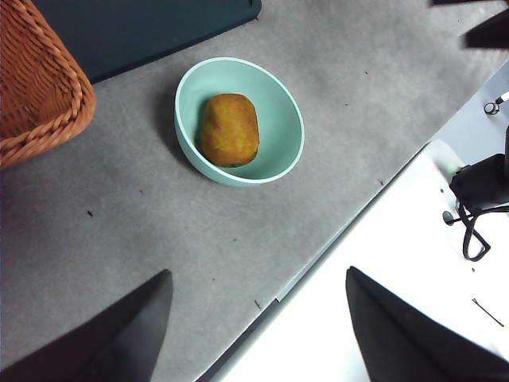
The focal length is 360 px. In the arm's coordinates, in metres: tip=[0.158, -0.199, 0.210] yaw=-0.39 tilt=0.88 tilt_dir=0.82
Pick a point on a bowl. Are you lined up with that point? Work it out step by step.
Bowl: at (223, 75)
Spot straight below the gripper: (166, 327)
Gap right in the image ≈ 0.021 m
Gap up in the image ≈ 0.220 m
Image right, in the arm's axes = (cos(yaw), sin(yaw)) = (cos(-0.39), sin(-0.39)) = (0.925, -0.380)
Image up, in the arm's axes = (-sin(yaw), cos(yaw)) = (0.380, 0.925)
Move = gap right × image right + gap up × image up = 0.021 × (0.925, -0.380) + 0.220 × (0.380, 0.925) = (0.103, 0.196) m
Target = tip + move = (0.158, -0.199) + (0.103, 0.196) = (0.261, -0.003) m
Distance to move = √(0.103² + 0.196²) = 0.221 m
Lined up (within 0.02 m)? 0.221 ≥ 0.02, so no
